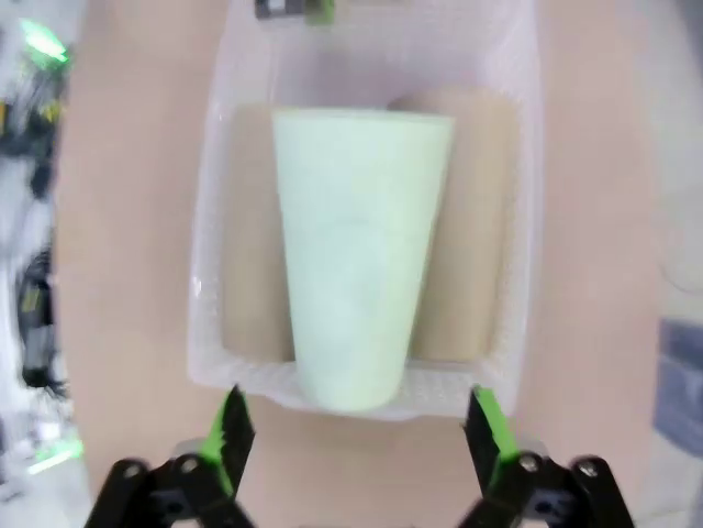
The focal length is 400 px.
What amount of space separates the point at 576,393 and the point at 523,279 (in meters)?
0.108

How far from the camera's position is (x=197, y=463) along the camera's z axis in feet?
0.313

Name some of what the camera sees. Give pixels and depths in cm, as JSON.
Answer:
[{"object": "green cup", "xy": [358, 248], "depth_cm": 16.7}]

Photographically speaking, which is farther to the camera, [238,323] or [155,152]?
[155,152]

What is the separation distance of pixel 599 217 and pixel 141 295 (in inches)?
15.87

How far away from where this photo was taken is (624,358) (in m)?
0.281

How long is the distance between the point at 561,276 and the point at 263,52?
315mm

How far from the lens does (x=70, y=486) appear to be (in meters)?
0.456

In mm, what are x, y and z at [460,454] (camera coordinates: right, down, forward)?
(88, 143, 300)

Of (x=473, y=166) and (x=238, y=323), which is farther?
(x=238, y=323)

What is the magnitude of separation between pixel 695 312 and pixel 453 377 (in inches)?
9.57

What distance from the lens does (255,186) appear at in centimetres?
21.8

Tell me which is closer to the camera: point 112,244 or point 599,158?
point 599,158

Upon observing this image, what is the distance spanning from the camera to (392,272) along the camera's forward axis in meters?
0.174

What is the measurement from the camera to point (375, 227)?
0.162 meters

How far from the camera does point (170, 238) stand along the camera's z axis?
1.061 feet

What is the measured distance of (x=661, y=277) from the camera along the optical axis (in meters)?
0.273

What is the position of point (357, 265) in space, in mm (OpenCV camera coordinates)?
(1, -7, 171)
